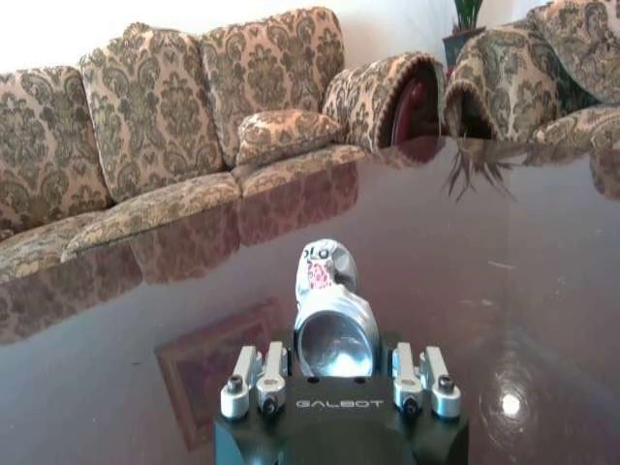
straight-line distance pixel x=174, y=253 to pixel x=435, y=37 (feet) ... 7.2
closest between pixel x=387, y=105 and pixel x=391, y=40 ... pixel x=387, y=105
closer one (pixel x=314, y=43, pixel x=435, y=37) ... pixel x=314, y=43
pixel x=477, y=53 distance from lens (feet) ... 3.4
